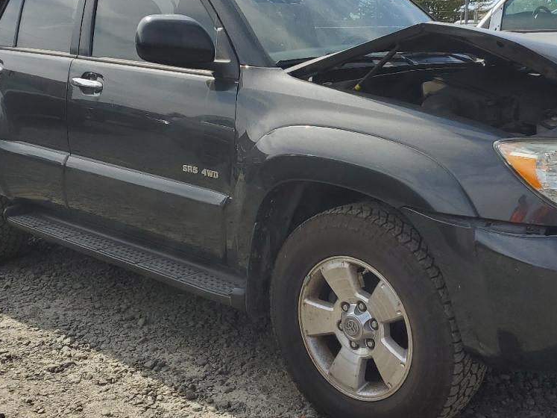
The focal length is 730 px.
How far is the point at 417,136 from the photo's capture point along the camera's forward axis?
2345mm

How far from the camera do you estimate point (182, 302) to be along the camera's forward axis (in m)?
3.88

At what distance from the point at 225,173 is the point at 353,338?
820 mm

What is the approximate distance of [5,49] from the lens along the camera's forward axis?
404 cm

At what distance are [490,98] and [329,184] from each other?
2.25 feet

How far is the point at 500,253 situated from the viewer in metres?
2.15

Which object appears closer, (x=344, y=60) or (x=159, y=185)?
(x=344, y=60)

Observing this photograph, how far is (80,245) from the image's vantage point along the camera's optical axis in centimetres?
352

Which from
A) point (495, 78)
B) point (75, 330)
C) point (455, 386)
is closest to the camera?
point (455, 386)

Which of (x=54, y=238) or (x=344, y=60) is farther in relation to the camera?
(x=54, y=238)

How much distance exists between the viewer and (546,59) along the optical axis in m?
2.29

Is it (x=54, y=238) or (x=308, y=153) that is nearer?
(x=308, y=153)

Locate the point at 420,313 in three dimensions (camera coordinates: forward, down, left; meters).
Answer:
(2.30, 0.33, -0.45)

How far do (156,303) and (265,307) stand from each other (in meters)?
1.15

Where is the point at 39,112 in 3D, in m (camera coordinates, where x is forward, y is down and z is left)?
(3.73, -0.49, 1.20)

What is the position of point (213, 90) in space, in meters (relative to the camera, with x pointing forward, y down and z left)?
(2.94, -0.47, 0.26)

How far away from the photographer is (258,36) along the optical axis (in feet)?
9.84

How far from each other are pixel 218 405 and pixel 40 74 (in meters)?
1.93

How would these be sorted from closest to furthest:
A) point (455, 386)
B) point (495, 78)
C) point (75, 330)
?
point (455, 386)
point (495, 78)
point (75, 330)

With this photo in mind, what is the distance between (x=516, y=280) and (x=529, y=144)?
0.43 m

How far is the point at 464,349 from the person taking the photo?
2296 millimetres

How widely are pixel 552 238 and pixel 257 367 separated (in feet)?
4.90

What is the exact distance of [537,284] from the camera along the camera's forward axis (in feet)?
6.95
